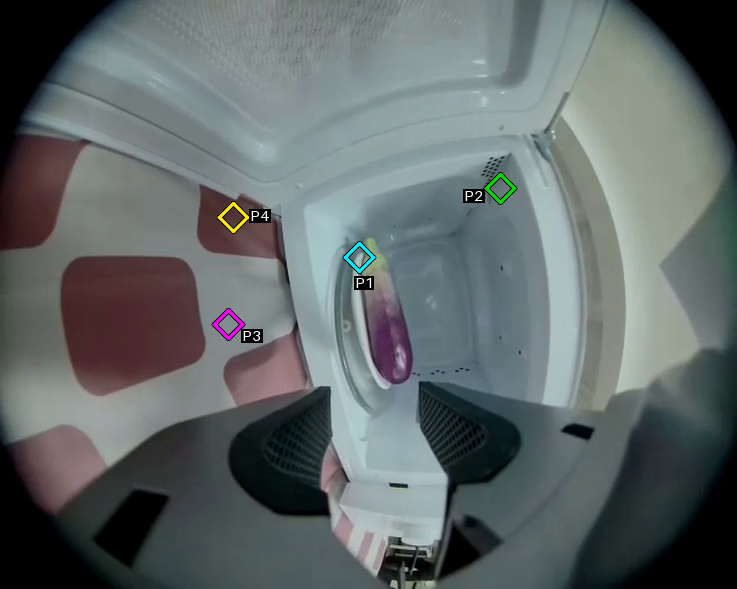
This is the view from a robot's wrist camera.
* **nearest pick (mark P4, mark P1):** mark P4
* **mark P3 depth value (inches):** 4
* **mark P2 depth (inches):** 5
